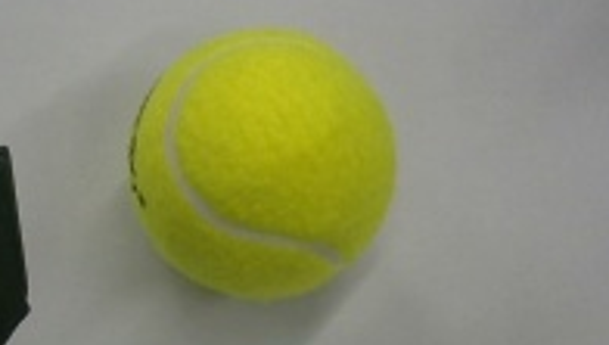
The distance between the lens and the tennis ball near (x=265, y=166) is 14 cm.
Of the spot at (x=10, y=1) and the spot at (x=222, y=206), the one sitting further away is the spot at (x=10, y=1).
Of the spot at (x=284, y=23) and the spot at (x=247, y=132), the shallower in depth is the spot at (x=247, y=132).
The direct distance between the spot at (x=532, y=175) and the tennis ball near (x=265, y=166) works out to 14 cm.
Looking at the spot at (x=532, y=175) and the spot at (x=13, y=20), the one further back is the spot at (x=532, y=175).
